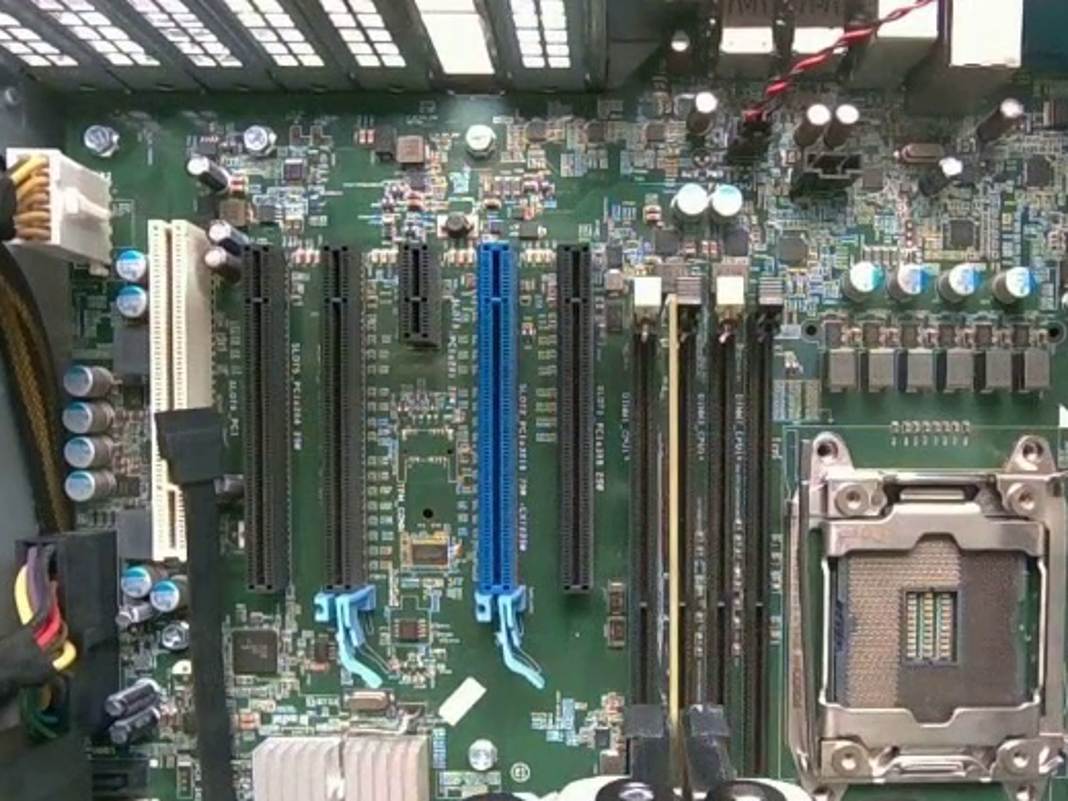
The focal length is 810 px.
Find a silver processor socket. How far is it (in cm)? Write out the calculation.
Pixel: (925, 615)
Endpoints: (926, 472), (930, 782)
Span in pixels = sqrt((930 - 926)^2 + (782 - 472)^2) = 310 px
True span: about 8.3 cm
Distance from the camera = focal length * true span / span in pixels = 810 * 8.3 / 310 = 21.7 cm
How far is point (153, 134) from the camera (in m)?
0.213
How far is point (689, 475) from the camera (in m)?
0.214
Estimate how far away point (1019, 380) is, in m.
0.214
